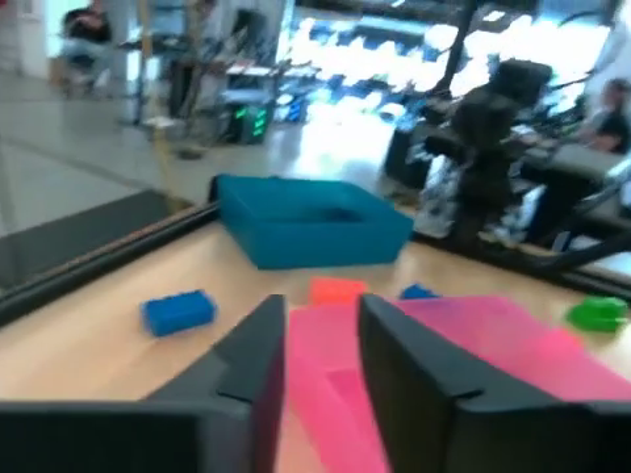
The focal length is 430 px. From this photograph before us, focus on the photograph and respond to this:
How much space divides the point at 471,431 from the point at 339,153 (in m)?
5.292

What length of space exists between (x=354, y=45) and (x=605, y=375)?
4.833 metres

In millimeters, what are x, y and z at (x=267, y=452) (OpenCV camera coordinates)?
(-9, 38, 73)

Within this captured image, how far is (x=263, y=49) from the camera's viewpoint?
15.258 feet

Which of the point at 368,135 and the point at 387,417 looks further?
the point at 368,135

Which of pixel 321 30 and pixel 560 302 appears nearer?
pixel 560 302

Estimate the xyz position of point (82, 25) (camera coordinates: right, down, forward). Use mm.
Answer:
(-2652, -2396, 4617)

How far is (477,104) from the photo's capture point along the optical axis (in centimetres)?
52.9

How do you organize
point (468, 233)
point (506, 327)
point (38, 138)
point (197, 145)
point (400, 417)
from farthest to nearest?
point (197, 145), point (38, 138), point (468, 233), point (506, 327), point (400, 417)

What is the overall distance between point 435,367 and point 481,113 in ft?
1.700

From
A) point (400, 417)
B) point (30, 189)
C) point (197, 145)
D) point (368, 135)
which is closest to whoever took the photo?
point (400, 417)

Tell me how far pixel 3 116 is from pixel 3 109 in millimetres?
260

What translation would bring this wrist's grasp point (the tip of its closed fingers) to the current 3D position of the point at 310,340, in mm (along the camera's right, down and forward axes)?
(-6, 71, 261)

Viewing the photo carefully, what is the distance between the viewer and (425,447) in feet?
0.220

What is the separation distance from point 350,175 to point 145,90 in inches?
98.37

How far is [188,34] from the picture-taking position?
4.327 metres

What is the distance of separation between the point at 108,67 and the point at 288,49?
6.983 feet

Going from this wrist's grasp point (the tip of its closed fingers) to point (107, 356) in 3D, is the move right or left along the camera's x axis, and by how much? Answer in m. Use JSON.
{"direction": "left", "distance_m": 0.173}

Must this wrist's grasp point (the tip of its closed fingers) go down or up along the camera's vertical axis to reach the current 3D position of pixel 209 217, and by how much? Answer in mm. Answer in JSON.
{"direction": "up", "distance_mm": 49}

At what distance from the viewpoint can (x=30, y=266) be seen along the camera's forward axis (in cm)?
184.2

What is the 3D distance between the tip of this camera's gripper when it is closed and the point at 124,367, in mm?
283

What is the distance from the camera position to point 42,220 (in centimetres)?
225.5

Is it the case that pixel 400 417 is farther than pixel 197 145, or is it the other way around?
pixel 197 145

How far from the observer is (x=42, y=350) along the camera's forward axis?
0.324 meters

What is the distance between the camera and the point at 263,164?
4.240 m

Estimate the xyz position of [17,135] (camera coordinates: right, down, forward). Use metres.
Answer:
(-2.622, -0.886, 3.528)

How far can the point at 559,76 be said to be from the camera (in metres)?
0.571
